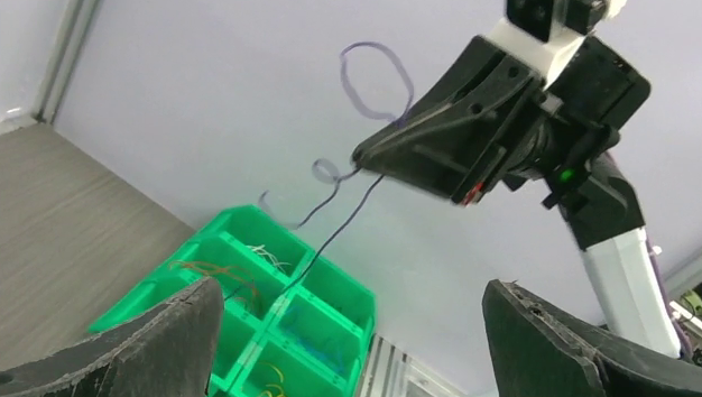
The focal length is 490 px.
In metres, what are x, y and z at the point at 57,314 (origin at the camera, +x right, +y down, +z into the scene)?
(-0.369, 0.147, 0.613)

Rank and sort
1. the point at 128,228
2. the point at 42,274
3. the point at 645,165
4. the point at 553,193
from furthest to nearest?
the point at 128,228 → the point at 645,165 → the point at 42,274 → the point at 553,193

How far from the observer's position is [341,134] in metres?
0.81

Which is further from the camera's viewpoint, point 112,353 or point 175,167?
point 175,167

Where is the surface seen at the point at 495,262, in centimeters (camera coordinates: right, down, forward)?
(25.5, 11.4, 84.3)

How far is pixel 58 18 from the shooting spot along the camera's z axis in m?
0.78

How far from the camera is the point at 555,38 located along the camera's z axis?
0.31 metres

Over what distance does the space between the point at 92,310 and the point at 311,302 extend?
0.31m

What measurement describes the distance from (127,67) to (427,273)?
2.061ft

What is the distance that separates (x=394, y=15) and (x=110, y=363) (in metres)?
0.71

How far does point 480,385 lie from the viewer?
37.45 inches

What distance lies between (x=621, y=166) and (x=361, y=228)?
434mm

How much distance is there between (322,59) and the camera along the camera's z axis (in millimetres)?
769

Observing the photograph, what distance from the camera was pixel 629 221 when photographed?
40.1 centimetres

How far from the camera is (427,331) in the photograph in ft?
3.05

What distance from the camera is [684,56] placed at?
2.176 ft

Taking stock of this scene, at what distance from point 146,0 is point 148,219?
0.35m

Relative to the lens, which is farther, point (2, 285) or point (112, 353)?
point (2, 285)

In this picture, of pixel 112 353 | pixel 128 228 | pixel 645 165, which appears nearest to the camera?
pixel 112 353

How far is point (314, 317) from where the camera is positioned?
0.80 metres

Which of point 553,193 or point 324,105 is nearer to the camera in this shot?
point 553,193

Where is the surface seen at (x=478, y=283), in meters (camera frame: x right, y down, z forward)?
(0.232, 0.154, 0.865)

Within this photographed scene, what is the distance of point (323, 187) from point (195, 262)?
0.25m
